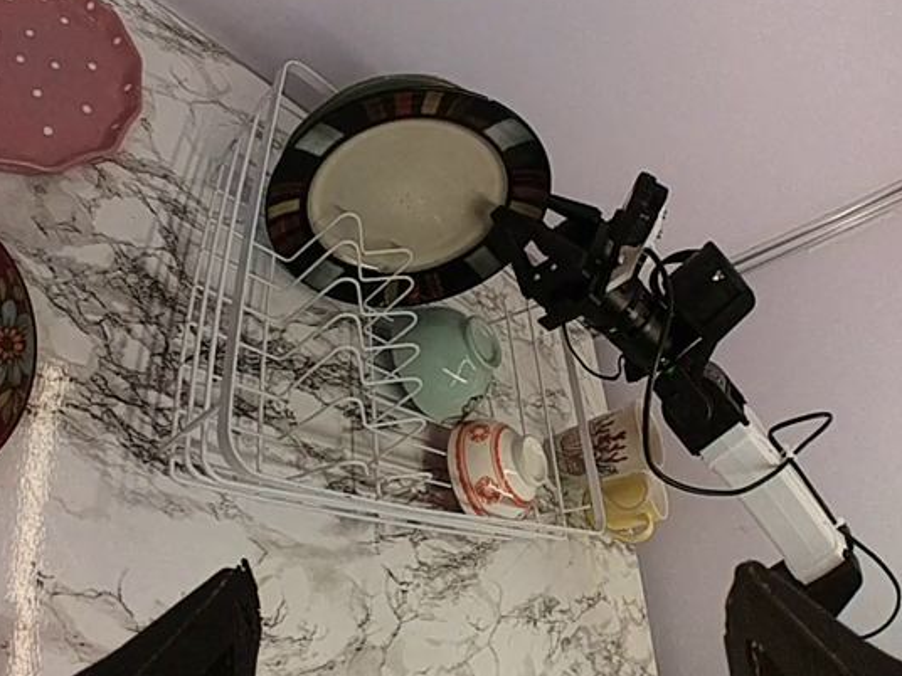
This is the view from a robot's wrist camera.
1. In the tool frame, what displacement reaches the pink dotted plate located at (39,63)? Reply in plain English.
In the gripper's own frame, the offset from the fingertips to the pink dotted plate located at (39,63) is 31.8 cm left, 12.6 cm up and 27.3 cm forward.
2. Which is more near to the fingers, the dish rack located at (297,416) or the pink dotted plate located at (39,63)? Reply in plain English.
Relative to the fingertips, the closer of the dish rack located at (297,416) and the pink dotted plate located at (39,63) is the dish rack.
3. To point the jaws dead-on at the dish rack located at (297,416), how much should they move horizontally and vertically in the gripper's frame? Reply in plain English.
The in-plane displacement from the gripper axis to the dish rack located at (297,416) amounts to 14.5 cm left and 15.6 cm down.
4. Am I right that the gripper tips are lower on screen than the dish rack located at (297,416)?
Yes.
